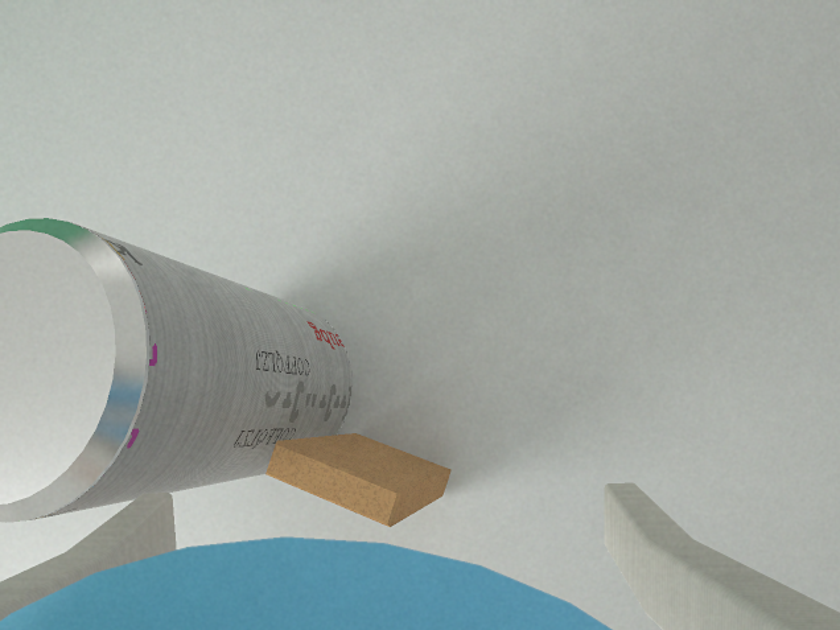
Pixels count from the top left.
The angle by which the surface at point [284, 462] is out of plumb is 90 deg.
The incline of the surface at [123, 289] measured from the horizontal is 45 deg.
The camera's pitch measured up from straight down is 18 deg.
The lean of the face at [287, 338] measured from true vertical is 0 deg.
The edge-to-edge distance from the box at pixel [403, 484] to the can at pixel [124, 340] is 0.005 m.
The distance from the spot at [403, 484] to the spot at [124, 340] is 0.085 m.
